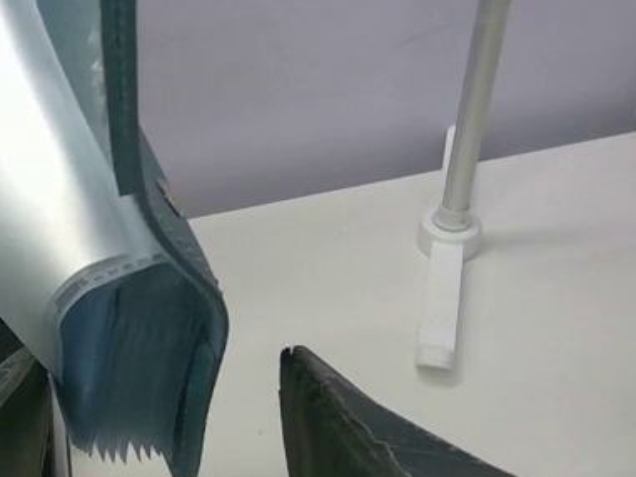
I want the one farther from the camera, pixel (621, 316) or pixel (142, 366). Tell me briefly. My answer is pixel (621, 316).
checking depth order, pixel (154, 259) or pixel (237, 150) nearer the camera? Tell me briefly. Pixel (154, 259) is nearer the lens.
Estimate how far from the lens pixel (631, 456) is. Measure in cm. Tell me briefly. Depth: 56.3cm.
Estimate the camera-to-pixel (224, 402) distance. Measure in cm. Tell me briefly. Roughly 58.8cm.
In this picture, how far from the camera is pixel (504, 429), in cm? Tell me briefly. Somewhere near 57.7cm.
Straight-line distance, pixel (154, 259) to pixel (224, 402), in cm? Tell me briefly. Somewhere around 49.3cm.
